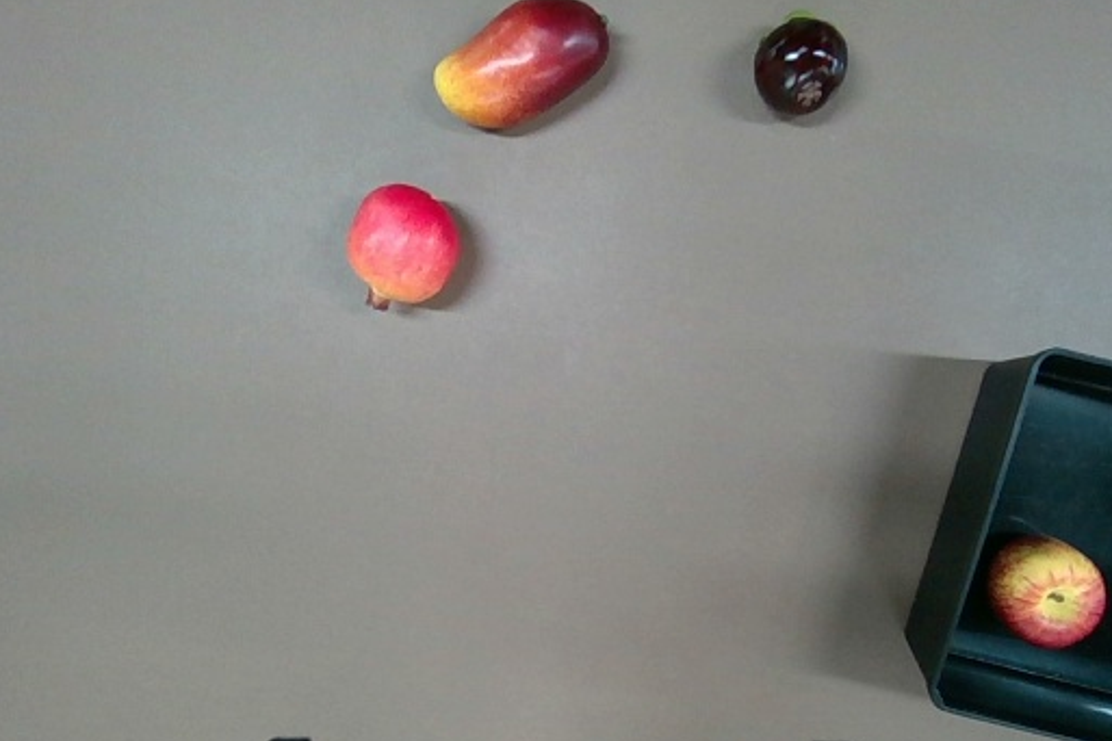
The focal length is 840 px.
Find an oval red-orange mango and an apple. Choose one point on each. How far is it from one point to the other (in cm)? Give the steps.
Oval red-orange mango: at (542, 48), depth ≈ 54.8 cm
Apple: at (1048, 590), depth ≈ 56.8 cm
Offset in the image plane ≈ 49.5 cm
Depth offset = 56.8 − 54.8 = 2.0 cm
Straight-line distance = √(offset in the image plane² + depth offset²) = √(49.5² + 2.0²) = 49.5 cm
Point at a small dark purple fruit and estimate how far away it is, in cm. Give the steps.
Position in the image: (803, 57)
Edge pixels: (766, 99), (836, 29)
Size in the image = √((836 − 766)² + (99 − 29)²) = 99 px
Actual size ≈ 6.1 cm
Depth = focal length × actual size ÷ size in the image = 840 × 6.1 ÷ 99 = 51.8 cm
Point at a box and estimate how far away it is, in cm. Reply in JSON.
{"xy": [1080, 449], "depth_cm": 61.5}
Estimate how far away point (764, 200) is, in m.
0.602
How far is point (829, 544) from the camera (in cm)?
63.8
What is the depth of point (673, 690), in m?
0.666
